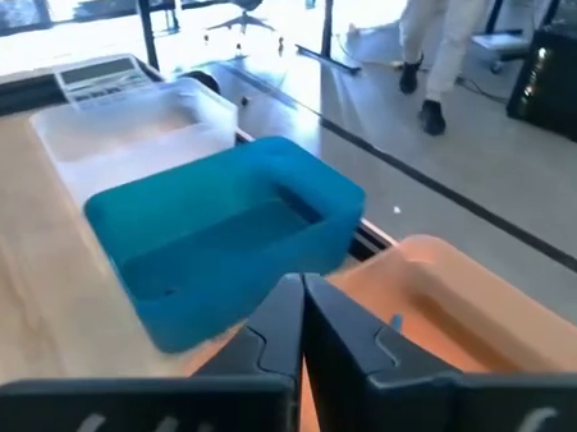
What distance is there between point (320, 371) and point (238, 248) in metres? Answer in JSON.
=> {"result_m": 0.27}
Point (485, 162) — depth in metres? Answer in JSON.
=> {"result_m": 2.11}
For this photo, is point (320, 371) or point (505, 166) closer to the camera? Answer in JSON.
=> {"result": "point (320, 371)"}
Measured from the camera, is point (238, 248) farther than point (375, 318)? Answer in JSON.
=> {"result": true}
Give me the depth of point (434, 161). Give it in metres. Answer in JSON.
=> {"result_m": 2.11}
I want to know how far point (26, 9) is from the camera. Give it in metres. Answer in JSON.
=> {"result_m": 2.96}
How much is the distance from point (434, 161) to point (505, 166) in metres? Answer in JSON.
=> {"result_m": 0.34}
